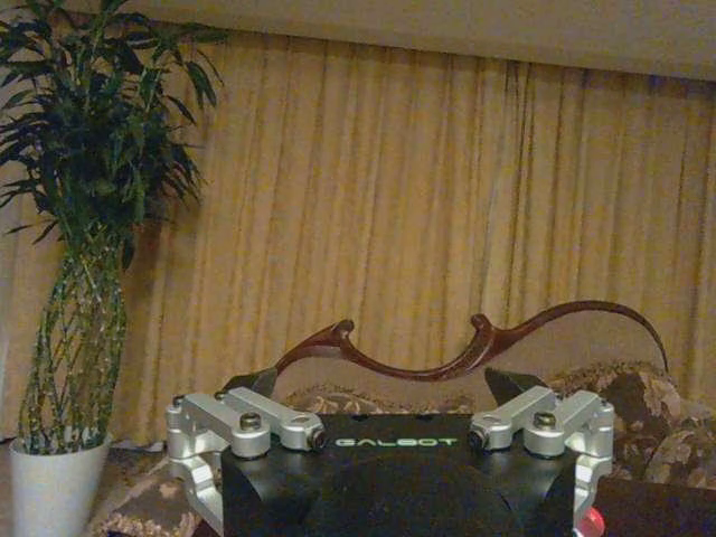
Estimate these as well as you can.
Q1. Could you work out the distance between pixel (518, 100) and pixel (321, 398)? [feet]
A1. 6.2

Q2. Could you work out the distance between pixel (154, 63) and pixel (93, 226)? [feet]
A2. 2.3

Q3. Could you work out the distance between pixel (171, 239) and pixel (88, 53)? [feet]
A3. 3.1

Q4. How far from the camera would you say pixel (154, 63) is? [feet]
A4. 5.7

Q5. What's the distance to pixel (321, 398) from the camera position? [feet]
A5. 5.1

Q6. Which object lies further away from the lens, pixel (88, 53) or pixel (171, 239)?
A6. pixel (171, 239)

